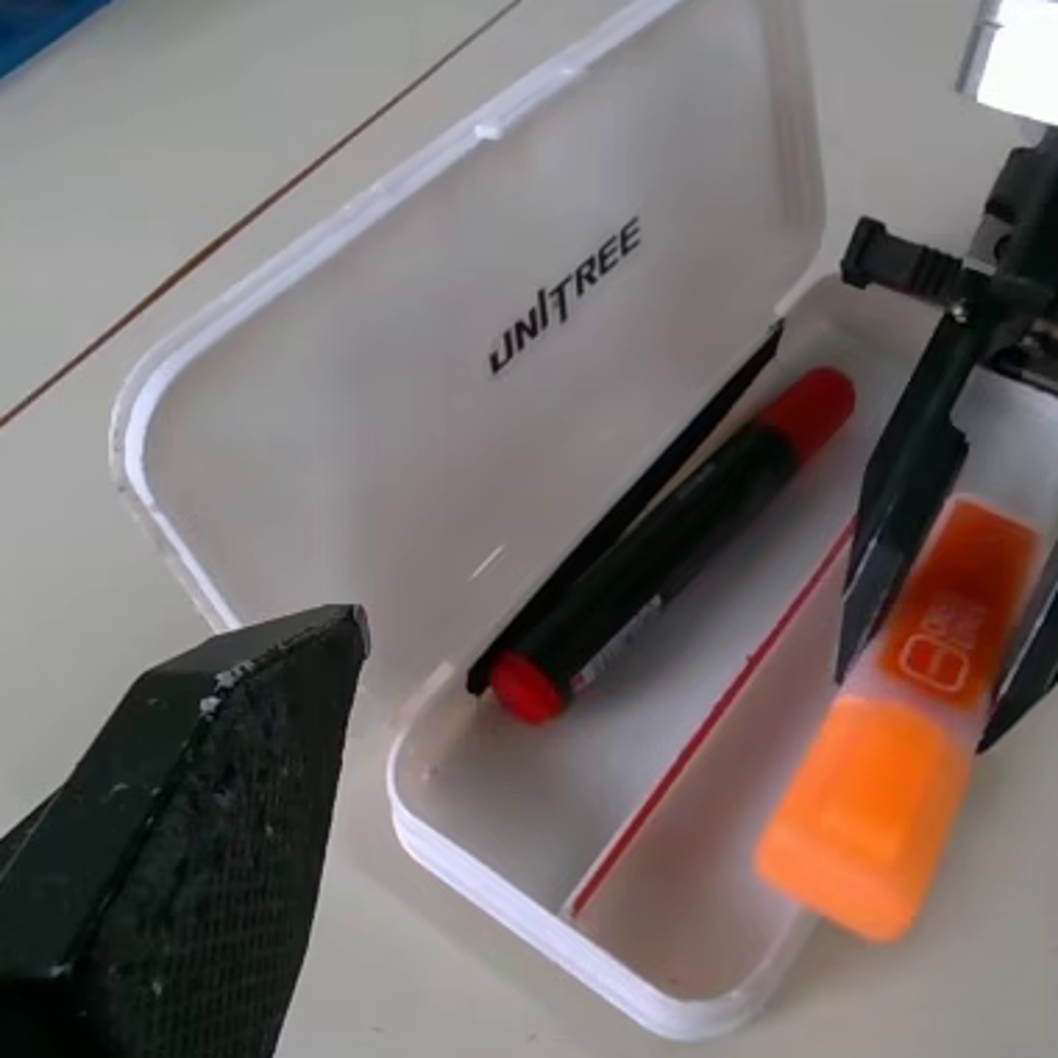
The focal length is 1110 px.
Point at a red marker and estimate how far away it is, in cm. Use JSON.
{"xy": [658, 547], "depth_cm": 24.9}
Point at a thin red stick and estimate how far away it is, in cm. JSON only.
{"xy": [703, 730], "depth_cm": 23.3}
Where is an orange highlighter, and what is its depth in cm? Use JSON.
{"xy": [909, 730], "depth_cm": 18.5}
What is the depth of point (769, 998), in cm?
20.7
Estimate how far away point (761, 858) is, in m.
0.18
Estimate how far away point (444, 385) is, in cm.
21.3
